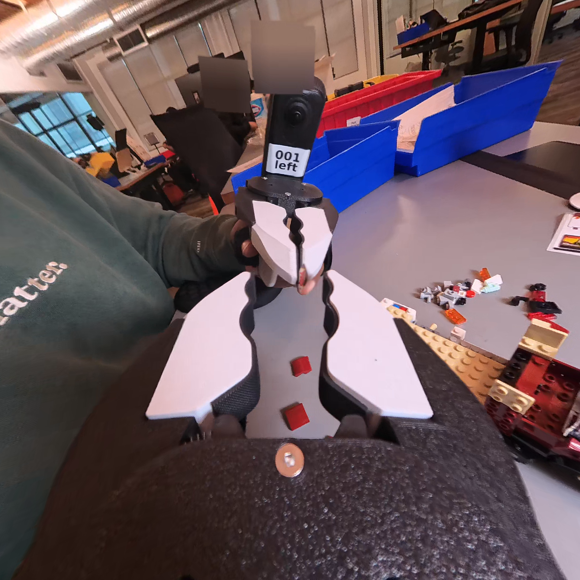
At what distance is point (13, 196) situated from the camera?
237mm

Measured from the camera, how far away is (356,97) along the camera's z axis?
849mm

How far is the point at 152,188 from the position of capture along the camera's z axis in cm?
376.8

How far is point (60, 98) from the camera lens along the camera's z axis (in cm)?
483.0

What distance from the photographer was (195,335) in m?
0.085

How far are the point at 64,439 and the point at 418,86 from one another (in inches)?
37.21

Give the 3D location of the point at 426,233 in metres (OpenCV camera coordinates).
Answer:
(0.193, -0.080, 0.343)

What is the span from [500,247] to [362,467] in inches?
13.35

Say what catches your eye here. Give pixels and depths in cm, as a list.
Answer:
- orange tile (455, 315): 23.0 cm

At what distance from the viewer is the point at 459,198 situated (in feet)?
1.259

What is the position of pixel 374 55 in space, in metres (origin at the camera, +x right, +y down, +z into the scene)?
(1.722, -4.762, 4.946)

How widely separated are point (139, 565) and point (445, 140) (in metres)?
0.613

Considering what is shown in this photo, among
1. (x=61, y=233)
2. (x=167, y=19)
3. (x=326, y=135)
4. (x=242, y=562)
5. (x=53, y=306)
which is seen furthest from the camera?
(x=167, y=19)

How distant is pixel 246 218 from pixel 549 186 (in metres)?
0.438

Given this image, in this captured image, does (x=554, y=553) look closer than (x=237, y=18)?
Yes

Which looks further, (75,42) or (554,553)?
(75,42)

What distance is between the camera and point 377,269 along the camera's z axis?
316mm

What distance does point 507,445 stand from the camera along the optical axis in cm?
14.7
